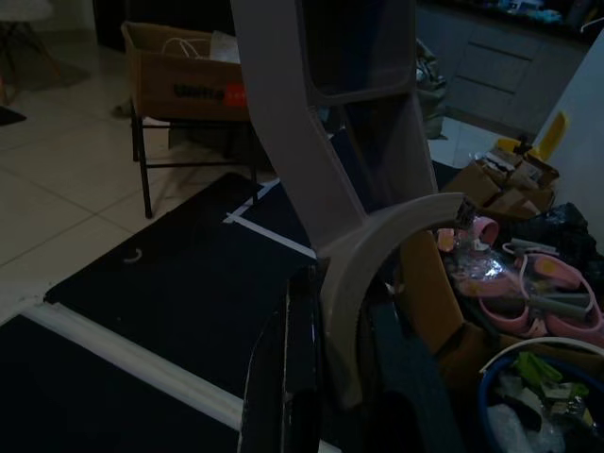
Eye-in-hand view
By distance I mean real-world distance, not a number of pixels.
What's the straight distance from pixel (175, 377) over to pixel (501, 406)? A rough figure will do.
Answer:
~67 centimetres
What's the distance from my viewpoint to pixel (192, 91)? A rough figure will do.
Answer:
~108 centimetres
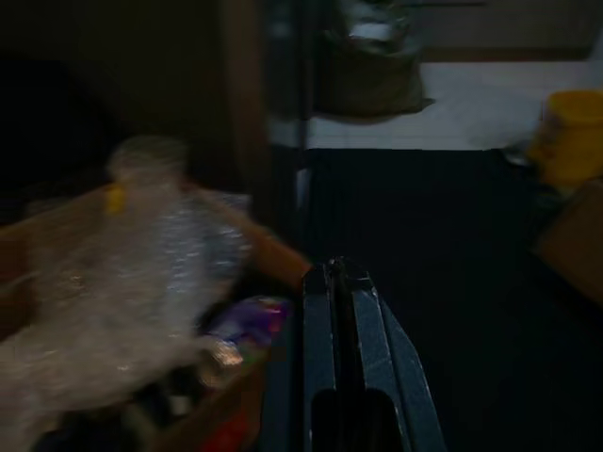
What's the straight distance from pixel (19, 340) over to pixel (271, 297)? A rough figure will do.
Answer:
~25 centimetres
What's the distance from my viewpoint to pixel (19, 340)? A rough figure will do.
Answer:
~37 centimetres
